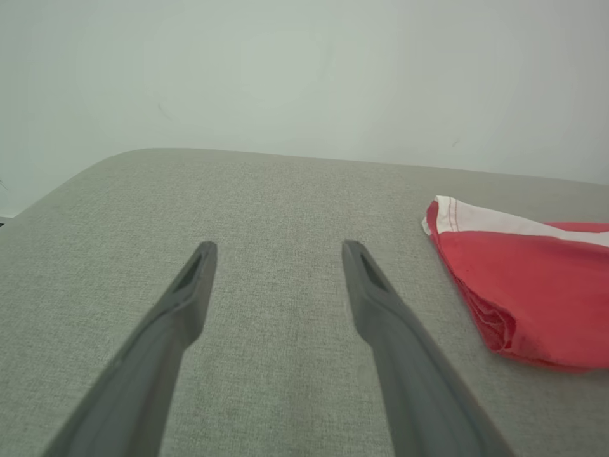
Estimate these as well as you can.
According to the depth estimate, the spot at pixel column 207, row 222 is 29.4 centimeters from the camera.
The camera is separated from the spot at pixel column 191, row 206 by 31.7 centimeters.
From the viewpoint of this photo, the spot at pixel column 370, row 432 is 16.5 centimeters away.
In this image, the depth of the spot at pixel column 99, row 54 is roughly 55.8 centimeters.
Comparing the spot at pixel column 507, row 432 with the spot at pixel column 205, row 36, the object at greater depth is the spot at pixel column 205, row 36.
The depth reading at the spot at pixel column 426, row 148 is 64.2 centimeters.
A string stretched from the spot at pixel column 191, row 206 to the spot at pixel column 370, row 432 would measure 25.6 centimeters.
